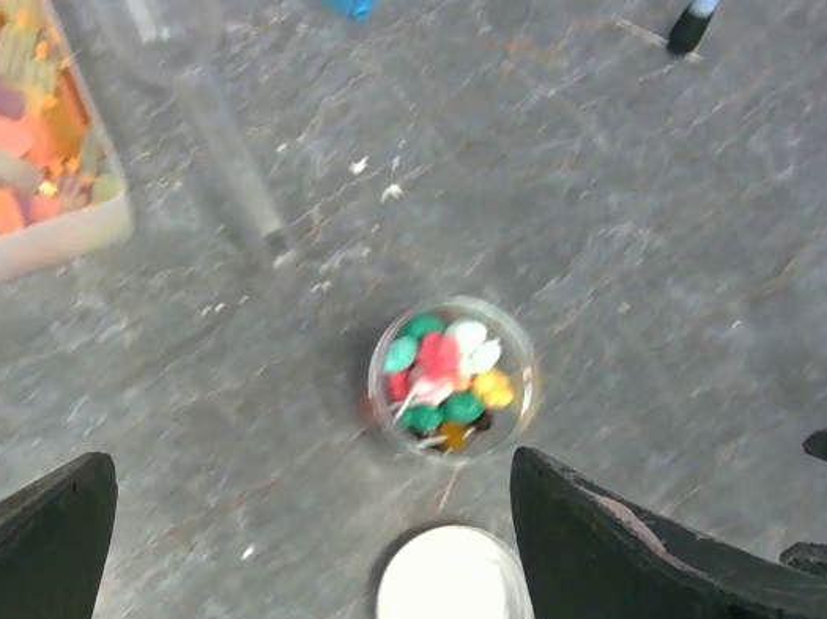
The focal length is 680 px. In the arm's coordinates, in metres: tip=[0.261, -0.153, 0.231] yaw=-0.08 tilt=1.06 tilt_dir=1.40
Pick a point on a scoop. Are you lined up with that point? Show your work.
Scoop: pixel (172, 38)
Where the gripper would land, going straight down: (243, 484)
Offset right in the image ≈ -0.045 m
Offset up in the image ≈ 0.251 m
Image right, in the arm's axes = (cos(yaw), sin(yaw)) = (cos(-0.08), sin(-0.08)) = (0.997, -0.080)
Image up, in the arm's axes = (-sin(yaw), cos(yaw)) = (0.080, 0.997)
Move = offset right × image right + offset up × image up = -0.045 × (0.997, -0.080) + 0.251 × (0.080, 0.997) = (-0.025, 0.254) m
Goal = tip + move = (0.261, -0.153) + (-0.025, 0.254) = (0.236, 0.101) m
Distance to move = √((-0.025)² + 0.254²) = 0.255 m
Lined up (within 0.02 m)? 0.255 ≥ 0.02, so no
